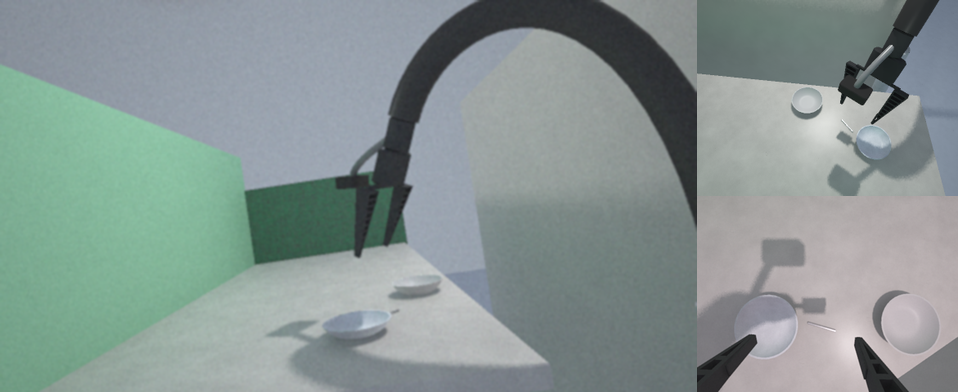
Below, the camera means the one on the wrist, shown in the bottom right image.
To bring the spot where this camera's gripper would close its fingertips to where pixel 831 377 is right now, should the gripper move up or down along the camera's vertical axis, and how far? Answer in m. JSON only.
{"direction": "down", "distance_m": 0.116}

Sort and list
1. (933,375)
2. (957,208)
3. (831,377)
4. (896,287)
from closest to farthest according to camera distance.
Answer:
(831,377) → (896,287) → (957,208) → (933,375)

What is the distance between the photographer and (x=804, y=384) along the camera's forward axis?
215mm

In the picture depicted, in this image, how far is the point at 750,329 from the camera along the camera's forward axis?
218mm

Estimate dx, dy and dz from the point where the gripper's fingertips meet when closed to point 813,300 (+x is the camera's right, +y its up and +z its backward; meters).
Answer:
(-0.008, 0.030, -0.124)

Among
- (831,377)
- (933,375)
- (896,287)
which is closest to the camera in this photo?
(831,377)

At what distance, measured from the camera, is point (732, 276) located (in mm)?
236

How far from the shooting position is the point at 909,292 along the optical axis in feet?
0.795

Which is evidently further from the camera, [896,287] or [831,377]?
[896,287]

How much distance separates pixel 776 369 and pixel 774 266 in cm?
20.4

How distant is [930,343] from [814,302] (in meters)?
0.230

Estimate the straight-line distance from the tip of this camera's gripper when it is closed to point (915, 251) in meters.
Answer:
0.296

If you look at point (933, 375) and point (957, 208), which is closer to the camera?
point (957, 208)

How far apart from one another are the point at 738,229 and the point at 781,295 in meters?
0.176

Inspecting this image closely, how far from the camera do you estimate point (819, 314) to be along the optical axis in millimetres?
231

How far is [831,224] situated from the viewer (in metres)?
0.256

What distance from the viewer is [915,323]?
0.756 feet

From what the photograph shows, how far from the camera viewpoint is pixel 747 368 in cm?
21.5

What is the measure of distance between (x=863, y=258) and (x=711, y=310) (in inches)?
13.01

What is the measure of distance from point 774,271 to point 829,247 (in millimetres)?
129

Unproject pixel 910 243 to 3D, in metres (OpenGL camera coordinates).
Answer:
(0.187, 0.113, -0.256)

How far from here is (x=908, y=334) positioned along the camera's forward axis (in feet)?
0.746

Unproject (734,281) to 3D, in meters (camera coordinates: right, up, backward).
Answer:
(-0.192, 0.026, -0.235)

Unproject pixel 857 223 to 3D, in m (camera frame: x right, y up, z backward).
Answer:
(0.069, 0.161, -0.259)

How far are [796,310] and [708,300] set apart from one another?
17.7 cm
